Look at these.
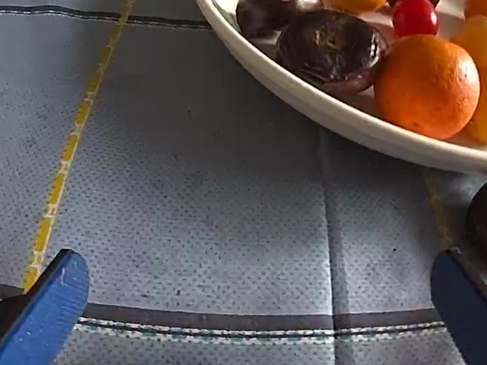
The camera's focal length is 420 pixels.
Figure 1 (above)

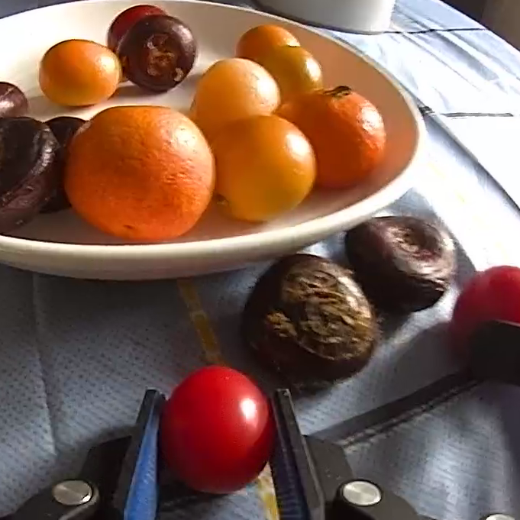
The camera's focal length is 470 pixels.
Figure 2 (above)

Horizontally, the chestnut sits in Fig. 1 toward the right.
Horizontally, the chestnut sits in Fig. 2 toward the left.
